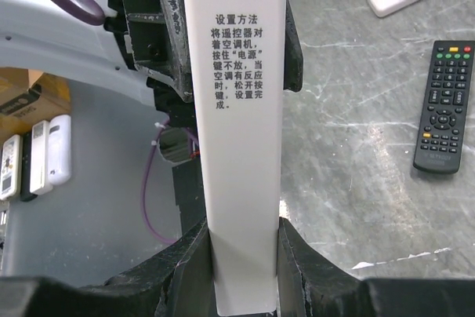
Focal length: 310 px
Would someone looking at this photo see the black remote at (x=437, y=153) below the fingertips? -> No.
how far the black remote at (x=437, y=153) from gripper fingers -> 30.0 centimeters.
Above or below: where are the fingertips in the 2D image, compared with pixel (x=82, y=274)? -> Above.
